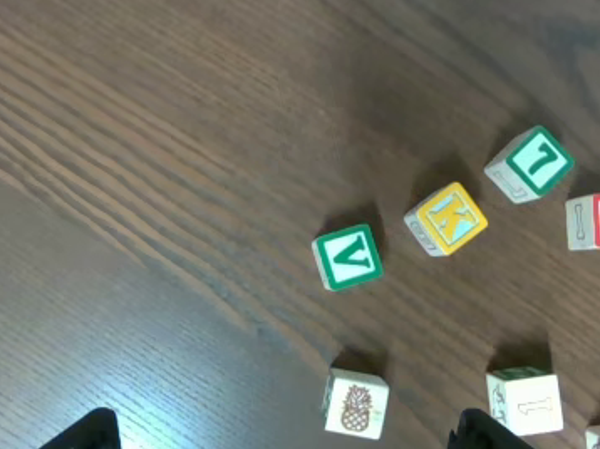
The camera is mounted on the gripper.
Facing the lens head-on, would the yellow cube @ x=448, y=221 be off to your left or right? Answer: left
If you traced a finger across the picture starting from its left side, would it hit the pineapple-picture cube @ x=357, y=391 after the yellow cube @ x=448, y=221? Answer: no
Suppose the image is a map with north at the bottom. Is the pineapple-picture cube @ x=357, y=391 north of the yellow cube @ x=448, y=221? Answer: yes
